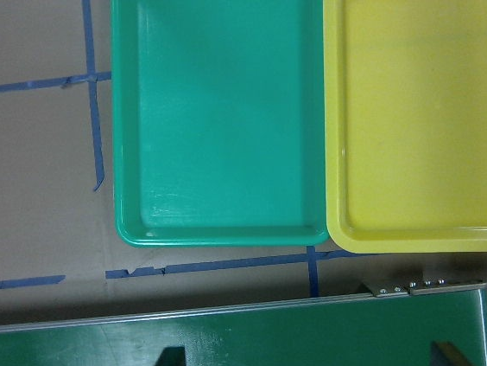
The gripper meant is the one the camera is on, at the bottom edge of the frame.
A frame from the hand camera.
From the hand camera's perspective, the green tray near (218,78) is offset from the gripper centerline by 0.17 metres up.
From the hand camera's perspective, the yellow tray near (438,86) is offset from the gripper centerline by 0.16 metres up.
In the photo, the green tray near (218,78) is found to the left of the gripper.
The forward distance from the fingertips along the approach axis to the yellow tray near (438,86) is 0.32 metres.
